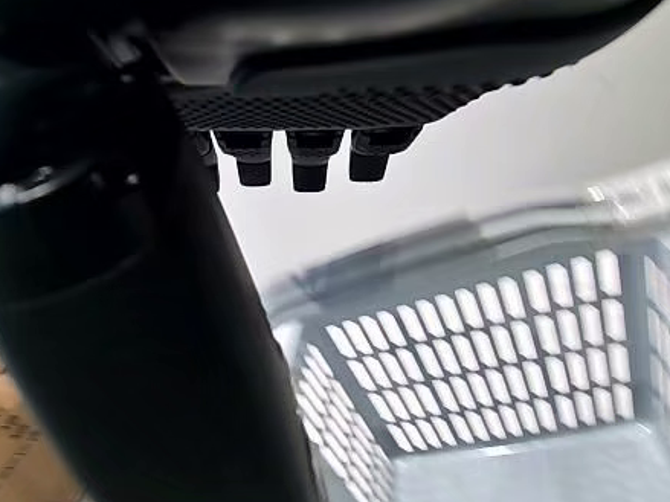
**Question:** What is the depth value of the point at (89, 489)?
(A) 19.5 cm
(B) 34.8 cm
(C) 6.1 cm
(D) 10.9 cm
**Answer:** C

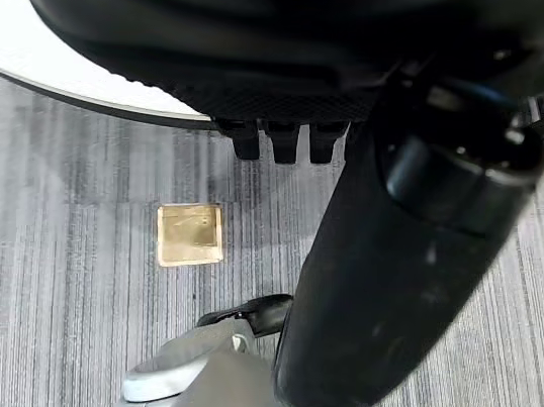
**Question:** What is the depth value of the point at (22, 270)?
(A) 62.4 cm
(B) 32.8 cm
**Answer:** A

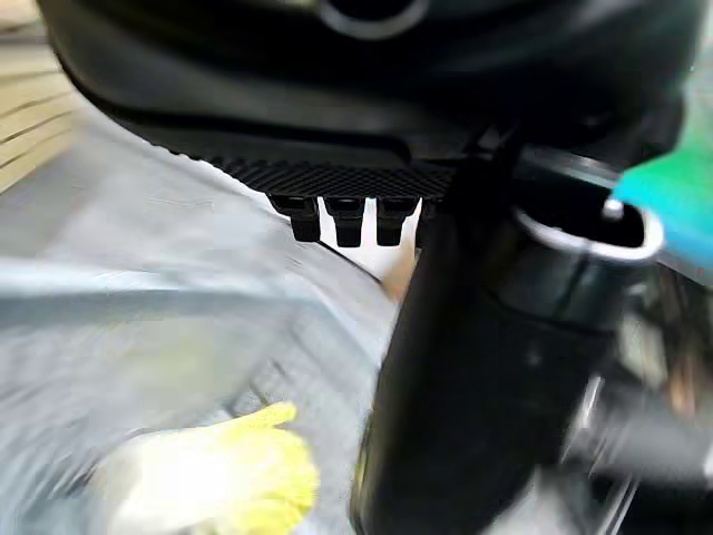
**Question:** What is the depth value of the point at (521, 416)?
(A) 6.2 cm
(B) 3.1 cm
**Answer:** A

